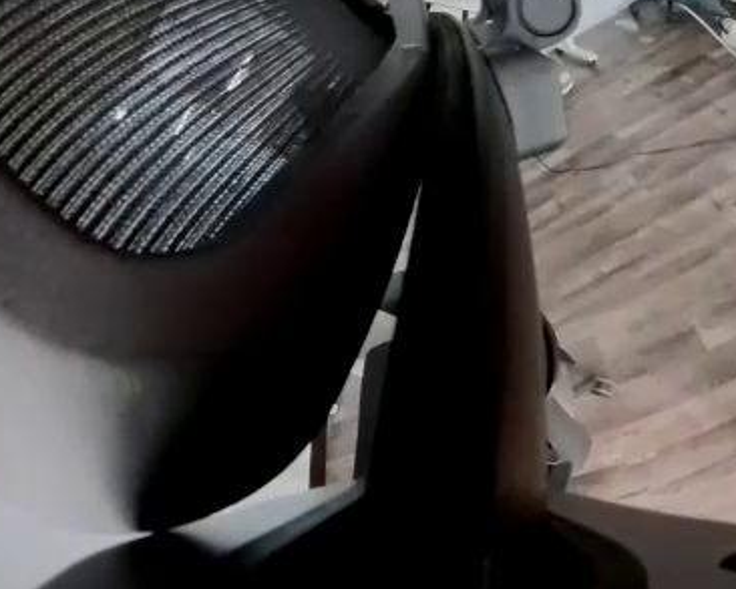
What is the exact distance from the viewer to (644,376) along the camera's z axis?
24.96 inches

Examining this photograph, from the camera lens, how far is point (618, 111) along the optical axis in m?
1.115

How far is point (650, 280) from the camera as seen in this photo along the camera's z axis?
73.4 centimetres

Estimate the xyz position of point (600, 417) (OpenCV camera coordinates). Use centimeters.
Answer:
(67.8, 35.1, 68.4)

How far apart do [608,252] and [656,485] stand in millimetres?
797

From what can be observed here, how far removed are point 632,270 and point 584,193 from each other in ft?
1.511

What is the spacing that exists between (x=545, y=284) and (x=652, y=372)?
1.696ft

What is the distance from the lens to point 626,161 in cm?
98.2

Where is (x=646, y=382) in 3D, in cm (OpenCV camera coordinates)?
(78.9, 23.4, 62.1)

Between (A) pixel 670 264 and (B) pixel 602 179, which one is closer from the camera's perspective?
(A) pixel 670 264

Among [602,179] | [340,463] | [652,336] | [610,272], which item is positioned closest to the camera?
[652,336]

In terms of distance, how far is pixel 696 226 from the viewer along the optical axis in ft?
2.181

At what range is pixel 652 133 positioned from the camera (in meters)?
0.924

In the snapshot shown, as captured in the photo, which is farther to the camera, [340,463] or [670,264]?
[340,463]

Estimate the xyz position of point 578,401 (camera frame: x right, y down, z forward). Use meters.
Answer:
(0.647, 0.322, 0.761)

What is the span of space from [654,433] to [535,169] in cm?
133.6

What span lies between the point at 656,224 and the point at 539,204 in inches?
21.43

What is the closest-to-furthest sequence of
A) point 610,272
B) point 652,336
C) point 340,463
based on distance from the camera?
1. point 652,336
2. point 610,272
3. point 340,463

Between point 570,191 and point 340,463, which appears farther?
point 340,463

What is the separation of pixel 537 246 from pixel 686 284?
60.6cm

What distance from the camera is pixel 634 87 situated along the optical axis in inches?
42.88

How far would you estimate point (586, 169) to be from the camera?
113.4 cm

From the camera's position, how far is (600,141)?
3.729ft
